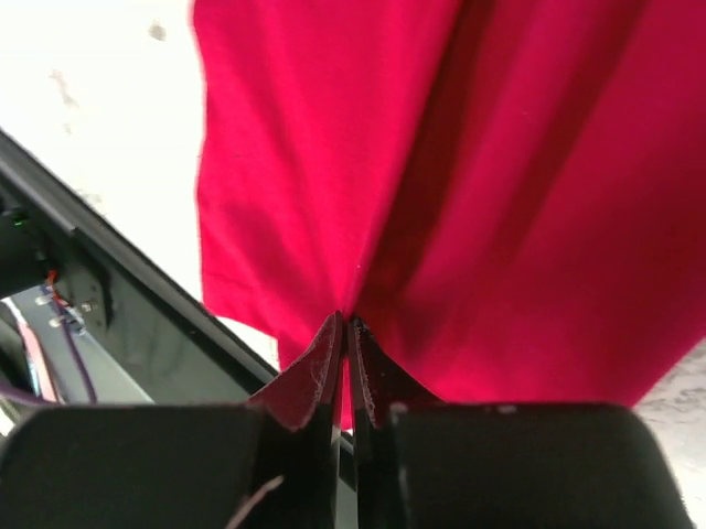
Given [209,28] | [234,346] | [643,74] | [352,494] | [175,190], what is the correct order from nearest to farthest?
[352,494] < [643,74] < [209,28] < [175,190] < [234,346]

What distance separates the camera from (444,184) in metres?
0.124

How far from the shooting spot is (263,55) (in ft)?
0.441

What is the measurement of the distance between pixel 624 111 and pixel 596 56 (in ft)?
0.045

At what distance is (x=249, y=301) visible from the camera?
0.201 metres

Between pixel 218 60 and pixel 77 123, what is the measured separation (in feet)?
0.547

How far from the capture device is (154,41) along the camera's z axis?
0.615 feet

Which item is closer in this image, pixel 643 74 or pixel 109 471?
pixel 109 471

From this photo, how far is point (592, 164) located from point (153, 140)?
0.201 meters

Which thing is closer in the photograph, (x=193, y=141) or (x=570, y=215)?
(x=570, y=215)

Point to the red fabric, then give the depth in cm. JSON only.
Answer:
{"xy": [496, 165], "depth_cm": 10.9}

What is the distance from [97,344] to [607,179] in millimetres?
426

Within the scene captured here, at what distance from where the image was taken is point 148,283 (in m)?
0.299

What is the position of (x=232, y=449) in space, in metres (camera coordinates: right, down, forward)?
(-0.009, 0.014, 0.032)

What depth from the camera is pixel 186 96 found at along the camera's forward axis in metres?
0.189

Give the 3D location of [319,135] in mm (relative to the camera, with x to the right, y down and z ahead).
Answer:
(-10, -40, 131)

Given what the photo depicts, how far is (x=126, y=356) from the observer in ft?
1.169

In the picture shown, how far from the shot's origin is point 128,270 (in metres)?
0.309
